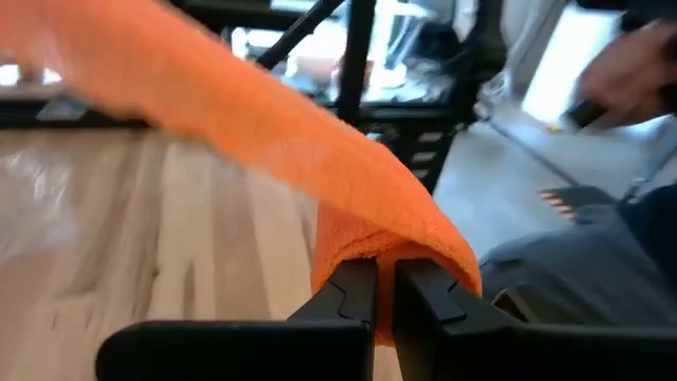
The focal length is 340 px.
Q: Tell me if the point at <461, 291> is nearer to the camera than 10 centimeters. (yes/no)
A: Yes
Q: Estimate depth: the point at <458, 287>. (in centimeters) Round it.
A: Somewhere near 7 centimeters.
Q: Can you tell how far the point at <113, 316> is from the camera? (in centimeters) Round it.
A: The point at <113, 316> sits about 27 centimeters away.
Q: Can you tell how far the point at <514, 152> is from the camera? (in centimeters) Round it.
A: Its depth is about 226 centimeters.
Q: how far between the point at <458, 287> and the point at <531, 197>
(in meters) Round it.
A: Estimated: 2.03 meters.
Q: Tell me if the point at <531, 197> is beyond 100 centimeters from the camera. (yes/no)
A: Yes
